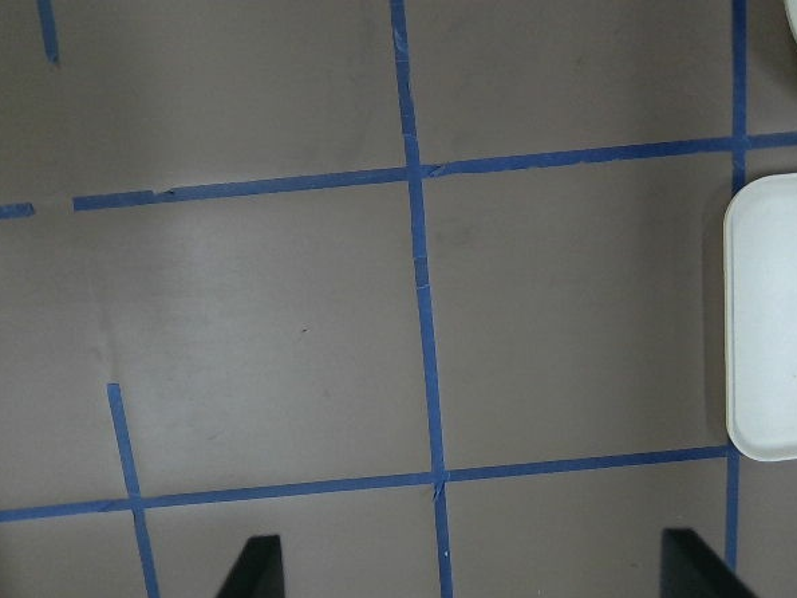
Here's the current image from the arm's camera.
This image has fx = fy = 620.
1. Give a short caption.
Tape grid on a plain grey-brown surface
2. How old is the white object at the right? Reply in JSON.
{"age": null, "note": "can't tell from the photo"}
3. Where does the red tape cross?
The tape is blue, not red.
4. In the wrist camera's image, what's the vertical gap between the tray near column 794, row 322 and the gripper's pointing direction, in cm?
2.5 cm up
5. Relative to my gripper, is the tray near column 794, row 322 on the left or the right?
right
